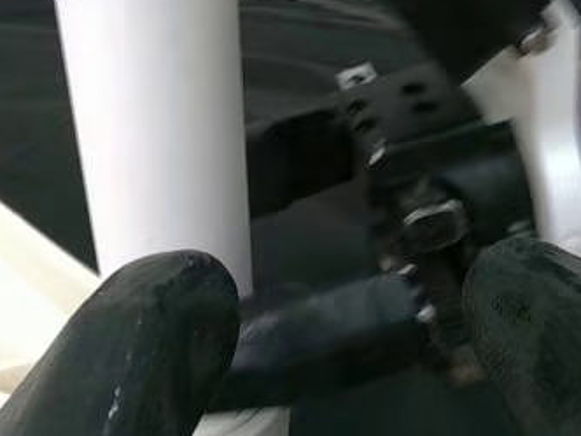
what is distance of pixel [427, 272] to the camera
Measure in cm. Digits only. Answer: 17.0
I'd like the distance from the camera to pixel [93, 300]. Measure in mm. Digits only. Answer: 79
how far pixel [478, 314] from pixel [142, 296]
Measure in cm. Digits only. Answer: 4.6
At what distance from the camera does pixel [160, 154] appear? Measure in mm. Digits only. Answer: 156
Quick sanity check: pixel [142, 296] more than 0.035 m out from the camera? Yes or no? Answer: Yes
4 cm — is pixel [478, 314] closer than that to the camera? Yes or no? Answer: No
